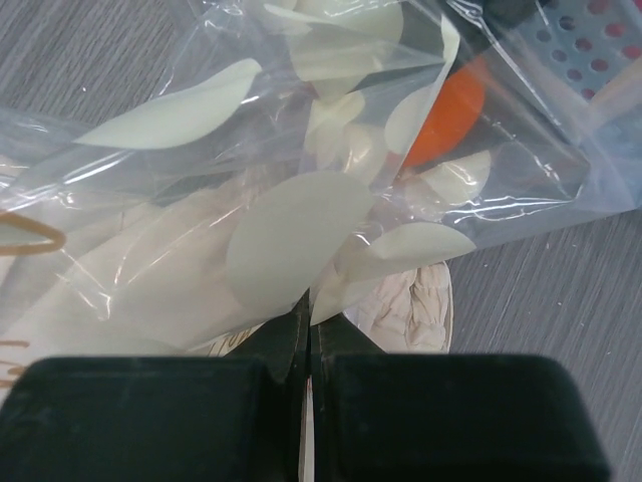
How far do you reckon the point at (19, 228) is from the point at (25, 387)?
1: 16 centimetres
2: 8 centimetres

1: 16 centimetres

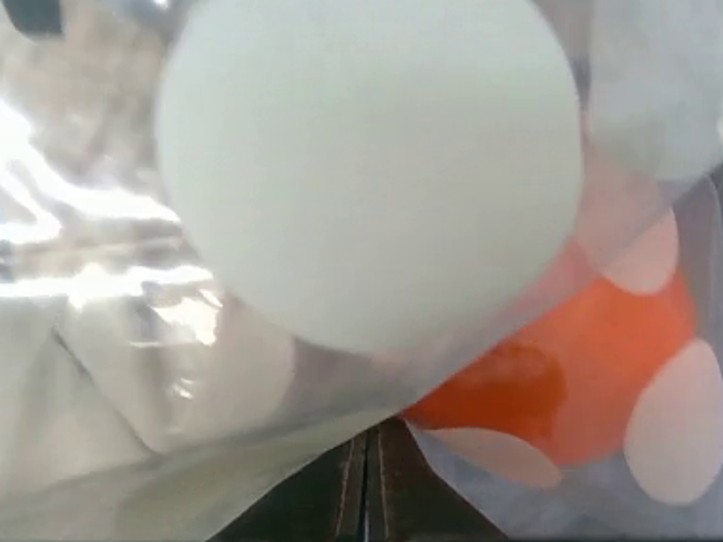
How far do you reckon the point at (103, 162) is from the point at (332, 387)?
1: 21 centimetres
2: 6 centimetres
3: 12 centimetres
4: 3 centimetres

2: 6 centimetres

